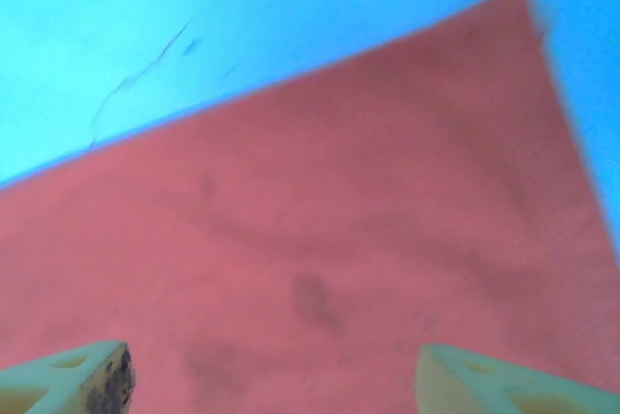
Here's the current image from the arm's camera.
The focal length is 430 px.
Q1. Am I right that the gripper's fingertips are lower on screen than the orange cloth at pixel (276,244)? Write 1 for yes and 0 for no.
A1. 1

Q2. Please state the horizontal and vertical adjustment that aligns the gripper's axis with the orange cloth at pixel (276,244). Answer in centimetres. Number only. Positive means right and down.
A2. (0.1, 2.8)

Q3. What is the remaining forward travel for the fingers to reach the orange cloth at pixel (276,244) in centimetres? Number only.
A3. 9.6

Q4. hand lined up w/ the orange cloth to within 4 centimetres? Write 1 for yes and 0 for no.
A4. 1

